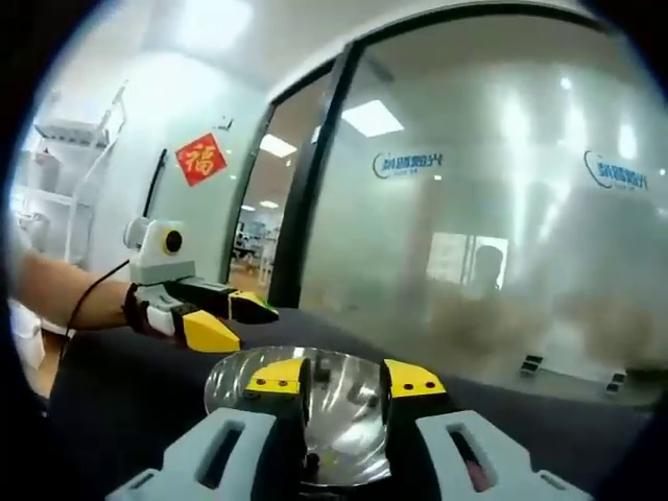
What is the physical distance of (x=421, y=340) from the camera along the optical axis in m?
0.530

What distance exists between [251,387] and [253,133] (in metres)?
1.984

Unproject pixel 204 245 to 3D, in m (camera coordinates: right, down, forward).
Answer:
(-1.077, -0.075, 1.470)

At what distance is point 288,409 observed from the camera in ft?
0.206

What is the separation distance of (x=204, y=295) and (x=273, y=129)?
1.812 m

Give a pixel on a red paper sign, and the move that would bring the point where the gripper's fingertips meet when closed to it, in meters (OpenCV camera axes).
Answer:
[201,159], offset (-1.115, -0.811, 1.223)

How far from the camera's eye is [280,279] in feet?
2.963

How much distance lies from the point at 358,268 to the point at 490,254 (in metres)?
0.403

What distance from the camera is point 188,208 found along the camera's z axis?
1350 millimetres

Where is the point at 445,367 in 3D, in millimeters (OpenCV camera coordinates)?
(263, 289, 469)

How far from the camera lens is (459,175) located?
49.9 cm

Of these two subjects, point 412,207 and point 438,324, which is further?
point 412,207

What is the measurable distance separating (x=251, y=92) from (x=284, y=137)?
70.5 cm

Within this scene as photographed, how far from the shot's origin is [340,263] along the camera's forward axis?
0.762 metres

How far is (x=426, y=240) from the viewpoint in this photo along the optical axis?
1.826ft

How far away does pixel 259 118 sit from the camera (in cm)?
156.7

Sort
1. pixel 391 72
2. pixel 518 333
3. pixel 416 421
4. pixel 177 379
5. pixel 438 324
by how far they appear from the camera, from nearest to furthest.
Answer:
pixel 416 421 → pixel 177 379 → pixel 518 333 → pixel 438 324 → pixel 391 72

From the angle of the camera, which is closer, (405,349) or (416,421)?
(416,421)
